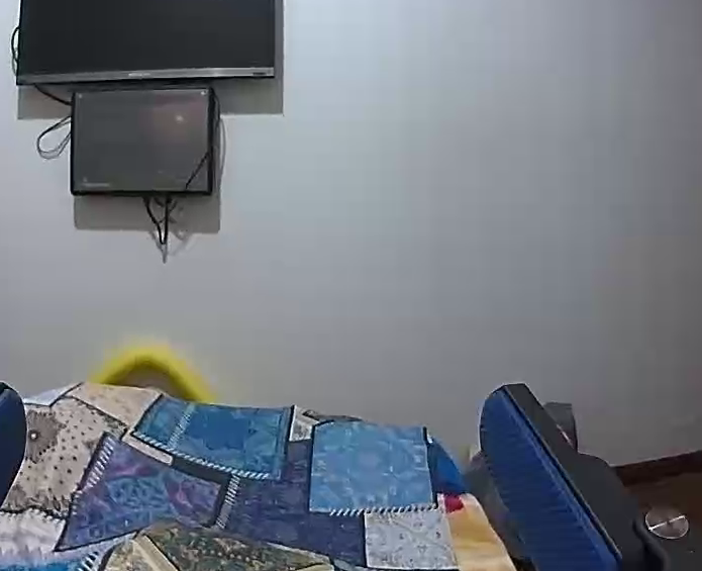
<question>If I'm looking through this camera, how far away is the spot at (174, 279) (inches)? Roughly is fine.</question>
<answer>66 in</answer>
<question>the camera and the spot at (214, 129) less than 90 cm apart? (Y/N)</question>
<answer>N</answer>
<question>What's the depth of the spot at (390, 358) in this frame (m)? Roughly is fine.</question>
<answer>1.78 m</answer>
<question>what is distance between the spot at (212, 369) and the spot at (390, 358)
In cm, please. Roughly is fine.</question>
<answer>50 cm</answer>
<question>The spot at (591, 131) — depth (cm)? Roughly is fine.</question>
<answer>176 cm</answer>
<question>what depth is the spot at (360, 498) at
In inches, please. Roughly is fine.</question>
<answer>37 in</answer>
